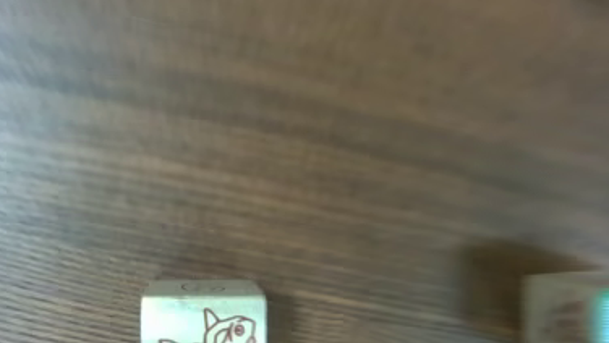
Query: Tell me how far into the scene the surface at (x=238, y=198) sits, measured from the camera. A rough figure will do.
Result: 17 cm
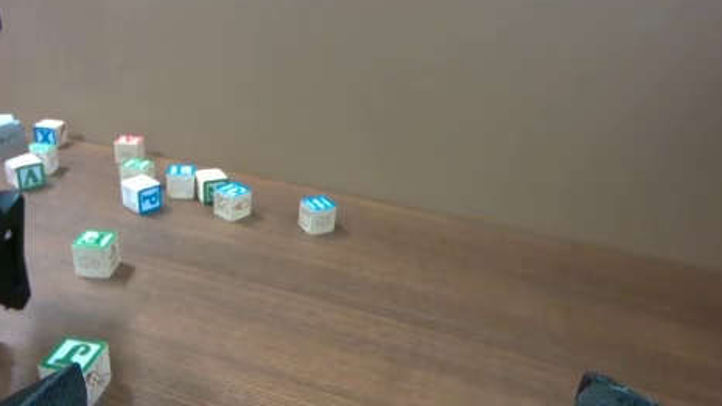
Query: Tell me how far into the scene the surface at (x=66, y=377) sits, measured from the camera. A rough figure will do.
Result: 9 cm
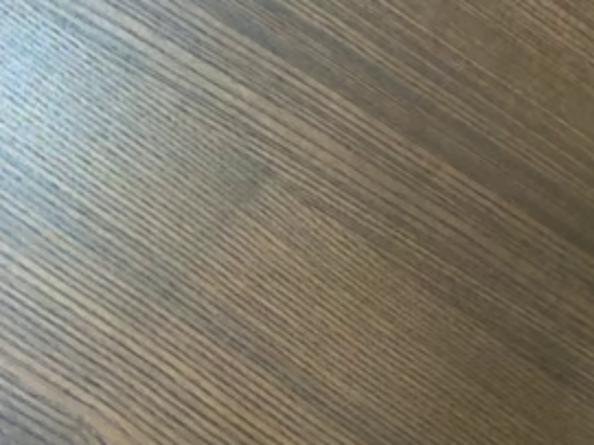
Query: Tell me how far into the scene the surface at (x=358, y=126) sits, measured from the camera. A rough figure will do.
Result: 23 cm
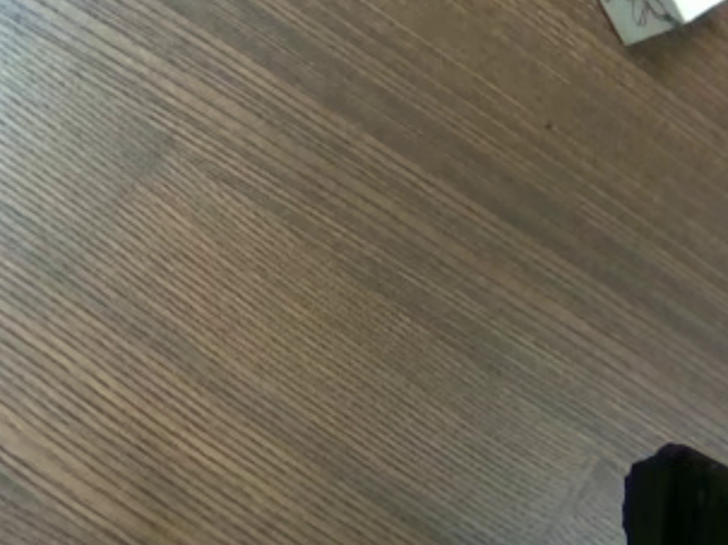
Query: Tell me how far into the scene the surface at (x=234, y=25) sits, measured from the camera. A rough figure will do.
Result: 22 cm
